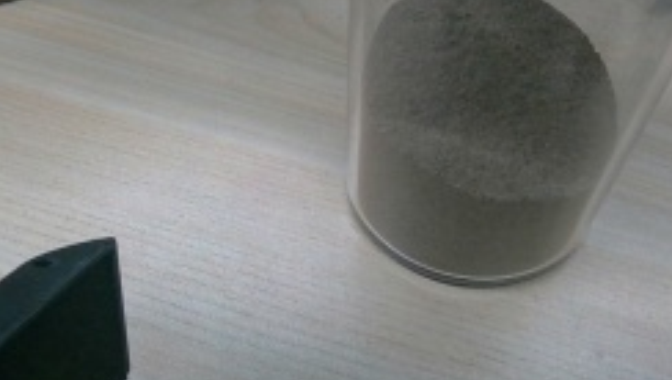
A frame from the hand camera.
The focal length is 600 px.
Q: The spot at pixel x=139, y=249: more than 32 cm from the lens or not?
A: no
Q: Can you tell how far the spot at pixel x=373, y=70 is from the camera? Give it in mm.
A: 103
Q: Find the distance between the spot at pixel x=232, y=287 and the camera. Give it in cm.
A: 12.7
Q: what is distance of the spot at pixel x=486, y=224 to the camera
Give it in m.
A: 0.112
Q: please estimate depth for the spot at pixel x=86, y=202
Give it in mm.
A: 144
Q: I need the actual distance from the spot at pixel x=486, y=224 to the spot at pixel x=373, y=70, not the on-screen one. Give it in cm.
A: 3.6
